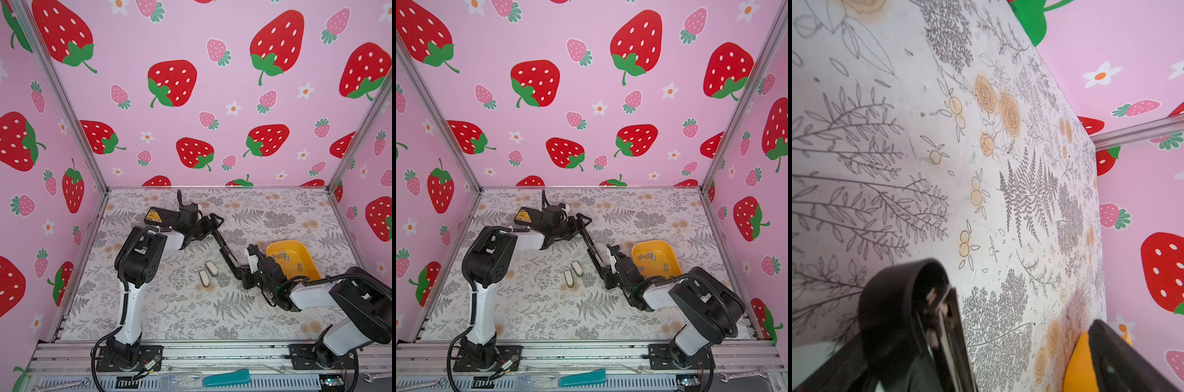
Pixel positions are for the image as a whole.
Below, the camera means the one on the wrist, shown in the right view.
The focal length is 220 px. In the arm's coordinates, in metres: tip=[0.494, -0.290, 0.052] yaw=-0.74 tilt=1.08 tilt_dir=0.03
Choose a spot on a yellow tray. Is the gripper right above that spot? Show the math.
Yellow tray: pixel (1079, 366)
Where the gripper would land: (925, 316)
Gap right in the image ~ 0.232 m
Gap up in the image ~ -0.102 m
Image right, in the arm's axes = (cos(yaw), sin(yaw)) = (cos(-0.74), sin(-0.74)) = (0.738, -0.674)
Image up, in the arm's axes = (-sin(yaw), cos(yaw)) = (0.674, 0.738)
Move = gap right * image right + gap up * image up = 0.232 * (0.738, -0.674) + (-0.102) * (0.674, 0.738) = (0.102, -0.232) m
Target = tip + move = (0.494, -0.290) + (0.102, -0.232) = (0.596, -0.522) m
Distance to move = sqrt(0.102**2 + (-0.232)**2) = 0.253 m
Lined up (within 0.02 m)? 0.253 >= 0.02, so no
